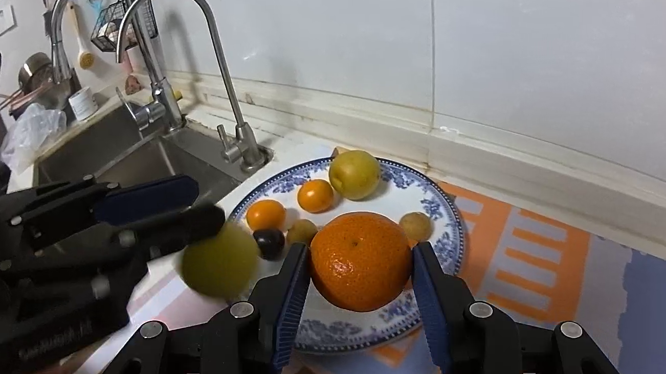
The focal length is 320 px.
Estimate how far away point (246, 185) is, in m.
0.35
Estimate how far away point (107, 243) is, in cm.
8.3
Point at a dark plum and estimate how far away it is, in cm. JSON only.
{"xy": [270, 242], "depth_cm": 25.0}
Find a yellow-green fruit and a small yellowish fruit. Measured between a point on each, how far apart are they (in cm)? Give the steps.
Yellow-green fruit: pixel (354, 174), depth: about 28.7 cm
Small yellowish fruit: pixel (416, 226), depth: about 25.2 cm
Gap across the image: about 6.5 cm
Depth gap = 28.7 - 25.2 = 3.5 cm
Straight-line distance = sqrt(gap across the image^2 + depth gap^2) = sqrt(6.5^2 + 3.5^2) = 7.4 cm
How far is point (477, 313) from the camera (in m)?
0.07
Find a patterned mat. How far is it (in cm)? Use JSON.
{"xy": [612, 300], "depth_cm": 17.9}
